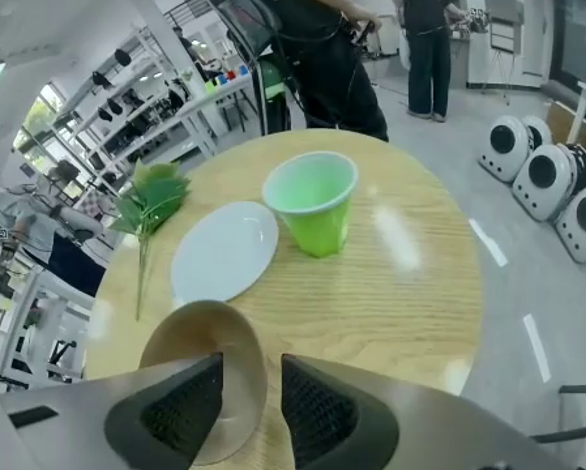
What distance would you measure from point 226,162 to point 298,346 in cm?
38.6

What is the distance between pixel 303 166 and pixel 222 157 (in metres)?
0.329

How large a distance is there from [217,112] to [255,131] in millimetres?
766

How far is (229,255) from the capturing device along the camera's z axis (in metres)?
0.221

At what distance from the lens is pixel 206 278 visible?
0.678 ft

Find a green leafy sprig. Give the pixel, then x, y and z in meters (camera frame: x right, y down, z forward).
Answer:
[150, 205], at (-0.249, -0.060, 0.295)

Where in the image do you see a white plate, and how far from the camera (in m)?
(223, 251), 0.228 m

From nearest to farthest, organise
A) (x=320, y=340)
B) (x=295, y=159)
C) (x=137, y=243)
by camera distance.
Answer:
(x=320, y=340) → (x=295, y=159) → (x=137, y=243)

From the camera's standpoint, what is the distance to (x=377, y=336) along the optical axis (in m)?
0.136

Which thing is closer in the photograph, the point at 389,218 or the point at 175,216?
the point at 389,218

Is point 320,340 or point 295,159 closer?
point 320,340

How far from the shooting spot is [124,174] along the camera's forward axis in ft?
9.349

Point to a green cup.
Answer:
(312, 203)

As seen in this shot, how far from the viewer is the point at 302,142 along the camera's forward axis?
13.99 inches

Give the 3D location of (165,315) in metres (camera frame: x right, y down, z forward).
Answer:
(-0.151, 0.095, 0.190)

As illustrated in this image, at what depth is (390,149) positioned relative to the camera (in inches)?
10.83

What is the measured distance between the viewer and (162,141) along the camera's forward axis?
311.5 centimetres

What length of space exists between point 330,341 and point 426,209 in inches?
6.50

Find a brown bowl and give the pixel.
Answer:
[204,334]

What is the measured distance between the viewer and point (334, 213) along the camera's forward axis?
139mm

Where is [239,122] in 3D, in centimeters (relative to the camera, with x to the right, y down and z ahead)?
(-78.8, -183.0, 290.5)
